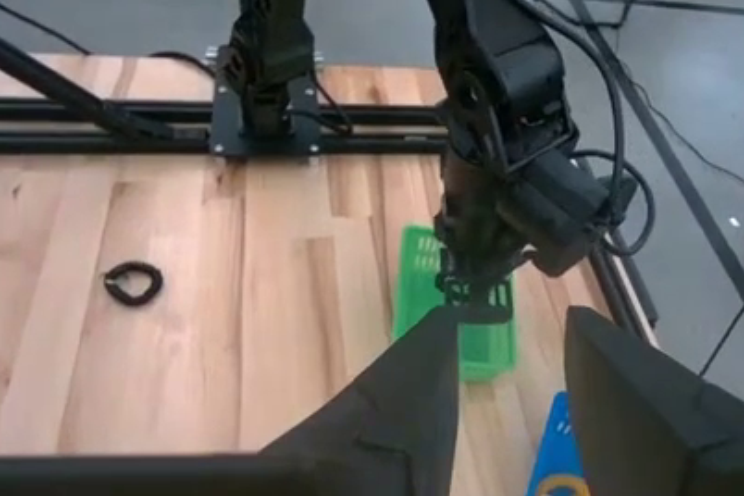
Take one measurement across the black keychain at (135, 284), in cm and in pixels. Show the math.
Actual span ≈ 5.2 cm
Endpoints: (104, 284), (161, 284)
Apparent span = 161 − 104 = 57 px
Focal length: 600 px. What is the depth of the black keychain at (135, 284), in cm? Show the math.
Depth = focal length × actual span ÷ apparent span = 600 × 5.2 ÷ 57 = 54.7 cm
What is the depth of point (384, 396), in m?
0.069
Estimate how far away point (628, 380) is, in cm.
7.6
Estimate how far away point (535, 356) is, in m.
0.616
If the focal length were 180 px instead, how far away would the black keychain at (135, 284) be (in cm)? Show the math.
Depth = focal length × actual span ÷ apparent span = 180 × 5.2 ÷ 57 = 16.4 cm
